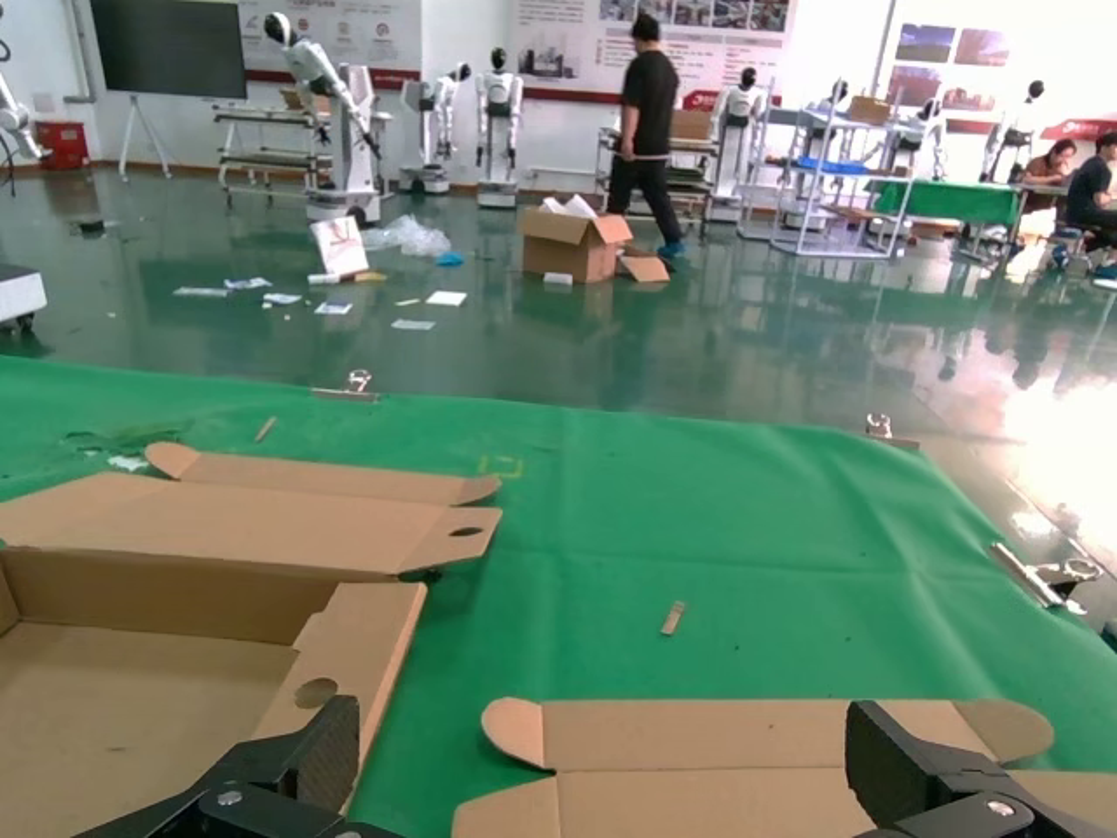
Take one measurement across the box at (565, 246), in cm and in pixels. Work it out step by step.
True size ≈ 57.8 cm
Endpoints: (524, 242), (616, 251)
Size in pixels = √((616 − 524)² + (251 − 242)²) = 92 px
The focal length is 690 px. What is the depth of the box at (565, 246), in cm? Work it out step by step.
Distance from the camera = focal length × true size ÷ size in pixels = 690 × 57.8 ÷ 92 = 433.5 cm
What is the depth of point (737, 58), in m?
5.505
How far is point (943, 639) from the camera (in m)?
0.463
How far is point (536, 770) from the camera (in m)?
0.345
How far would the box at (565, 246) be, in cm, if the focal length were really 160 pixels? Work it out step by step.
Distance from the camera = focal length × true size ÷ size in pixels = 160 × 57.8 ÷ 92 = 100.5 cm
